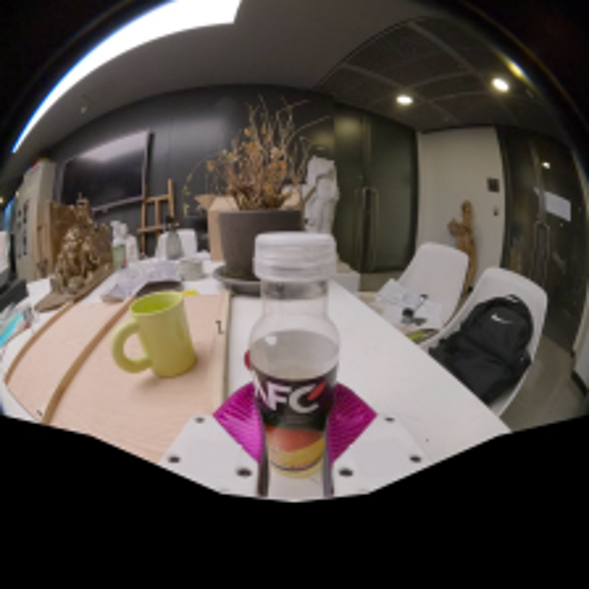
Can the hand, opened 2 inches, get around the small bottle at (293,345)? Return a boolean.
true

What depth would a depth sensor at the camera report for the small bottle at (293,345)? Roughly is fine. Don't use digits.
four inches

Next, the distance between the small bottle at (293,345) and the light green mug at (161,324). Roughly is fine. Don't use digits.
nine inches

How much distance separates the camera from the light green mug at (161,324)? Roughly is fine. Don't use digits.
nine inches

